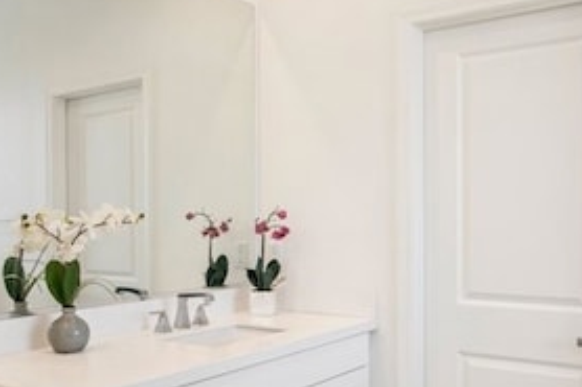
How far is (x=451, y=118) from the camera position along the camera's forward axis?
2.60m

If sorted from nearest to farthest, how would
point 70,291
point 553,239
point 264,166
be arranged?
point 70,291 → point 553,239 → point 264,166

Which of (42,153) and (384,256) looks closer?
(42,153)

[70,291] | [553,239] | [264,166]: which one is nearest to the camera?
[70,291]

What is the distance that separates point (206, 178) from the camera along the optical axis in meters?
2.71

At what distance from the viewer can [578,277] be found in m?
2.37

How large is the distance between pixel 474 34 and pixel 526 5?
0.69ft

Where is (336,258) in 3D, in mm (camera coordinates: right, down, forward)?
(170, 258, 2748)

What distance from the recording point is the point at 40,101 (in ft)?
6.95

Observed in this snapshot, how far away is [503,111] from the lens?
8.23 ft

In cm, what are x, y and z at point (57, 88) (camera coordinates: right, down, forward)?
(-76, -34, 218)

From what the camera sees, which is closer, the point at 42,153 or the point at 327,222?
the point at 42,153

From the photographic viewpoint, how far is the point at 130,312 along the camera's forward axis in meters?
2.35

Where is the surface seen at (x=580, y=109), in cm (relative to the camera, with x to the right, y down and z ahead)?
(94, -27, 238)

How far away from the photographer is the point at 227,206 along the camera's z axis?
279 cm

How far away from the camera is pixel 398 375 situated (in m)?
2.58

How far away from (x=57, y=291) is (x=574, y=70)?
5.93ft

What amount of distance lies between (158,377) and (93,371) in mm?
193

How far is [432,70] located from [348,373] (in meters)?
1.16

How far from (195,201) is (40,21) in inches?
35.1

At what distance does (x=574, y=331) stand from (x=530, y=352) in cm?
16

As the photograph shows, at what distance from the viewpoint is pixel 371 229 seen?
267 centimetres
